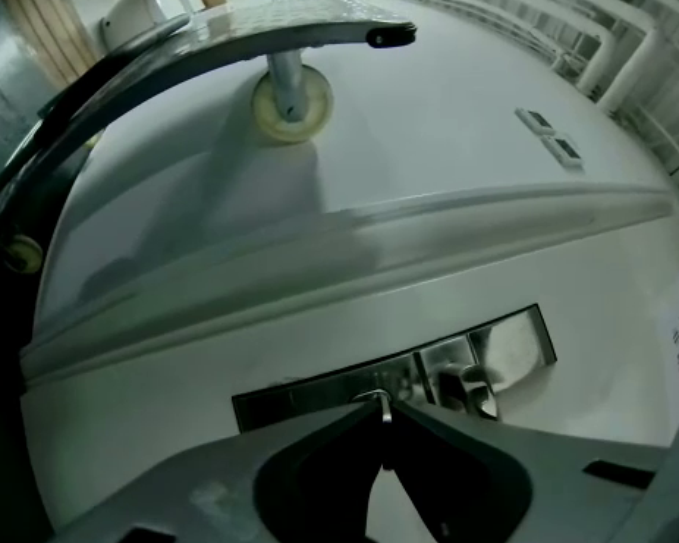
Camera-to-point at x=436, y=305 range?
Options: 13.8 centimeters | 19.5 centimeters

19.5 centimeters

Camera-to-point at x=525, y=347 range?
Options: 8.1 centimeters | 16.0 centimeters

16.0 centimeters

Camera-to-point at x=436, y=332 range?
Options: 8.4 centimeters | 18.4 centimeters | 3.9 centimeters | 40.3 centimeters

18.4 centimeters

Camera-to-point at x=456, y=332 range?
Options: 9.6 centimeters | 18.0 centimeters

18.0 centimeters

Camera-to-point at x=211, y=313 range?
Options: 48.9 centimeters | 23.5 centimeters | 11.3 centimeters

23.5 centimeters

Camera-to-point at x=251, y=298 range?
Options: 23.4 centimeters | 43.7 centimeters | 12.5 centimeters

23.4 centimeters

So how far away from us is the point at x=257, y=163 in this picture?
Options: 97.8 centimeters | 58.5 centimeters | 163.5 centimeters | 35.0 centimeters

35.0 centimeters

